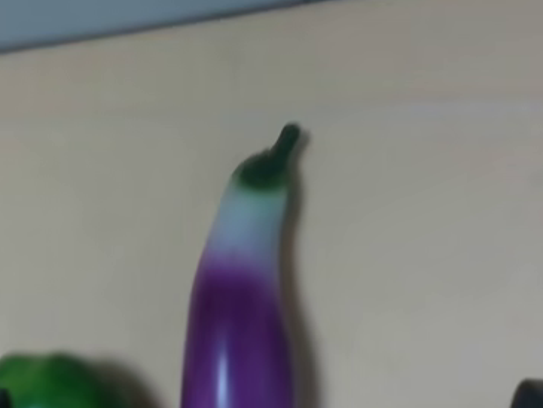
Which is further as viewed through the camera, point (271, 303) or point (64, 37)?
point (64, 37)

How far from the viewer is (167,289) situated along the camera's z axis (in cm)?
41.0

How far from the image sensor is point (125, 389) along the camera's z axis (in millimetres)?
402

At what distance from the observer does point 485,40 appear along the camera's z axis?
1.407 ft

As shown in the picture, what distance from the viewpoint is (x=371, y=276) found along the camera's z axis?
409 millimetres

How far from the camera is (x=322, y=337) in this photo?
40.4 centimetres

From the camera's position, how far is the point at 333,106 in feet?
1.393

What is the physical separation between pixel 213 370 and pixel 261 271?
0.048 metres

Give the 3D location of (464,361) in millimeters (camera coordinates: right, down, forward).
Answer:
(85, 69, 401)

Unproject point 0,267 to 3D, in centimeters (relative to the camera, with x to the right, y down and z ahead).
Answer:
(-12.5, 2.9, 41.2)

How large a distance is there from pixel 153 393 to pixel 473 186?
17.2 cm

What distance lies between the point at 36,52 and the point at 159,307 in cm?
13.8

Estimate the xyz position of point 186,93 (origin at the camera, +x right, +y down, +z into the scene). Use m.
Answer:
(-0.040, -0.053, 0.427)

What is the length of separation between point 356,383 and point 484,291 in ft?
0.230

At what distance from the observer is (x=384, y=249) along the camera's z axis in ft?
1.349

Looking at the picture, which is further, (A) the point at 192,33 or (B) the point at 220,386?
(A) the point at 192,33

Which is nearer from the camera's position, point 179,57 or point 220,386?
point 220,386

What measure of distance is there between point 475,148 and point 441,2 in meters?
0.072

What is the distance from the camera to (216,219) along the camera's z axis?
1.304 ft

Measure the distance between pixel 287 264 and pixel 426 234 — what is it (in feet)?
0.209

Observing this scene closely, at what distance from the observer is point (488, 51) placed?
1.404 ft
